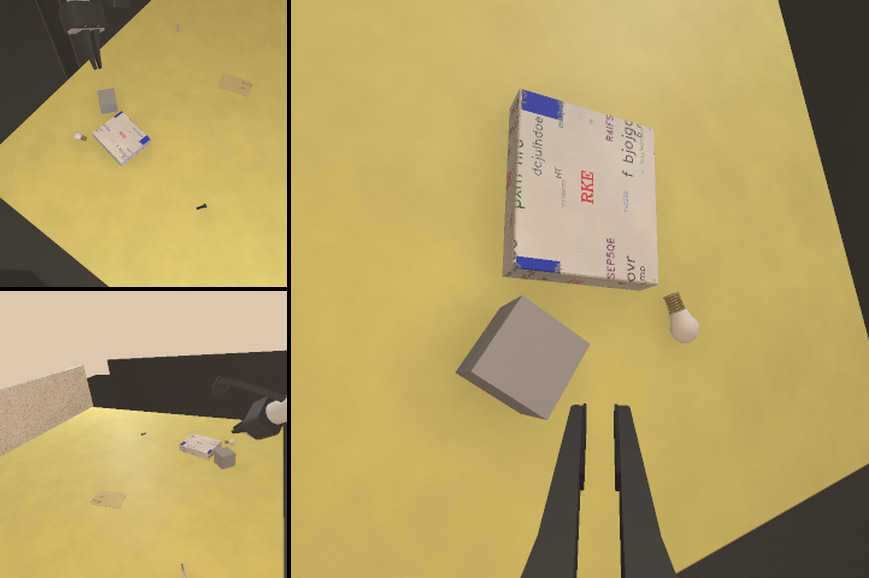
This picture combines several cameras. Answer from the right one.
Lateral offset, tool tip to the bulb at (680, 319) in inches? right: 2.0 in
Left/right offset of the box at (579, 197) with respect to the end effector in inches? left: 0.5 in
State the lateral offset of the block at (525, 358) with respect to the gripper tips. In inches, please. left: 1.4 in
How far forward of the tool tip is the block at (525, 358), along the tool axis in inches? 2.4 in
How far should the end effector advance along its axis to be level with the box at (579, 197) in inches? 6.0 in
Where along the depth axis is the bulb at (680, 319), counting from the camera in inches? 11.2 in
